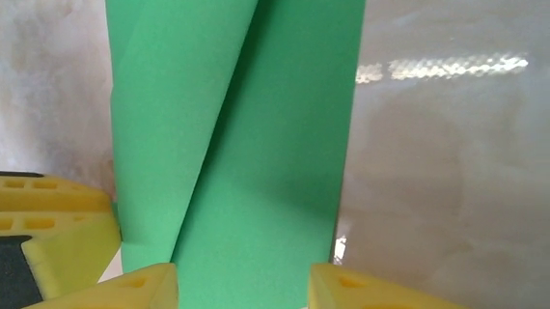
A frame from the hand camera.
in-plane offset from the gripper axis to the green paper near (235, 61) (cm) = 0.2 left, 4.6 up
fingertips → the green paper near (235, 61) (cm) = 5.6
